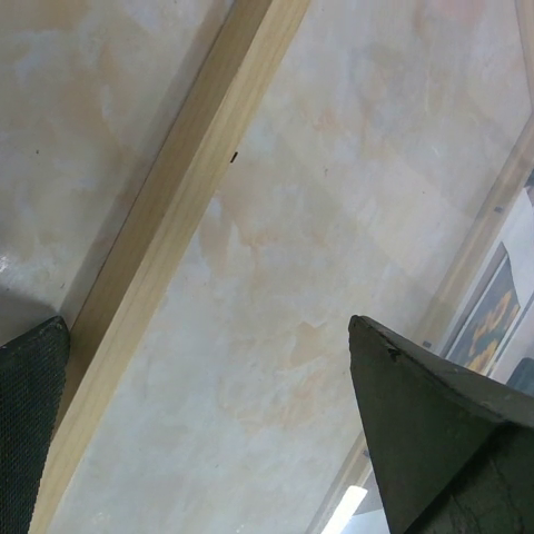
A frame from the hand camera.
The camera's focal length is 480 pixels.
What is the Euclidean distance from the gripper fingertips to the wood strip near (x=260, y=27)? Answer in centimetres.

9.5

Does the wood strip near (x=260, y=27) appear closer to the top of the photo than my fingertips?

yes

